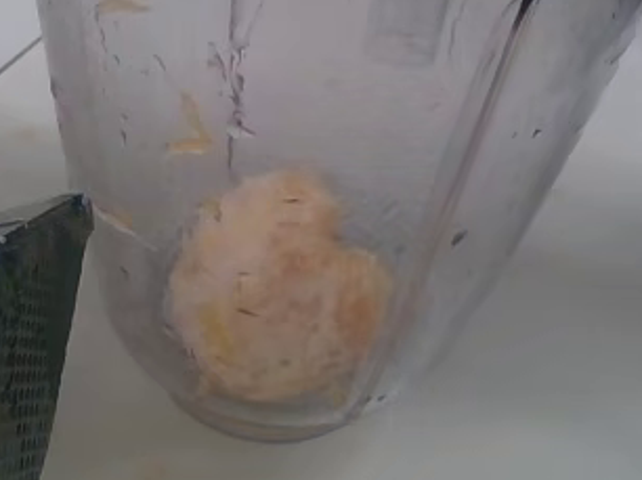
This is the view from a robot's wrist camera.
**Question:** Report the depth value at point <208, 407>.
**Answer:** 0.211 m.

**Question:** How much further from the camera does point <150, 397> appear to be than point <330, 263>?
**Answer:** 0.066 m.

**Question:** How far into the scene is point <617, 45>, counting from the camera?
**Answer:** 0.143 m.

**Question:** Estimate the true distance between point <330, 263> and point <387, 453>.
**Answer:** 0.086 m.

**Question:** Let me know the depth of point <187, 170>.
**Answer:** 0.145 m.

